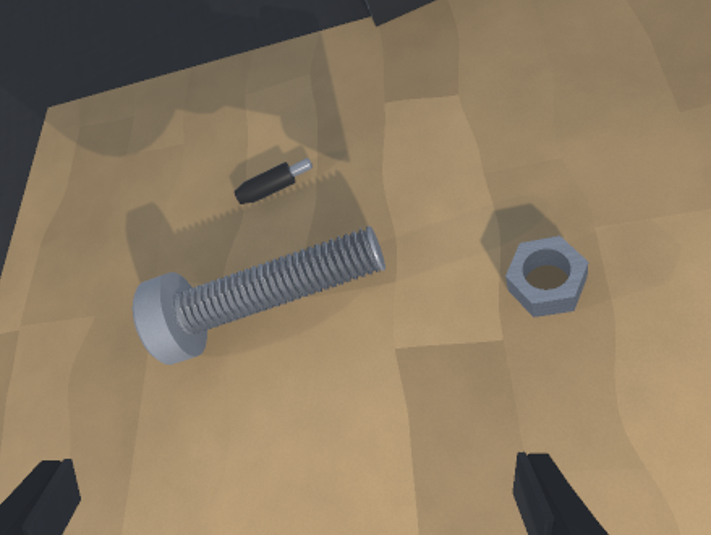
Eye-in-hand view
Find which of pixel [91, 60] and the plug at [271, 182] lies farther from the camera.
Pixel [91, 60]
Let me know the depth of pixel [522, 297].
Approximately 227 mm
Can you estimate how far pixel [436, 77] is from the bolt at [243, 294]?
Approximately 147 mm
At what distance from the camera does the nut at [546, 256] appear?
Approximately 234 mm
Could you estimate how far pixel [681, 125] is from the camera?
Approximately 250 mm
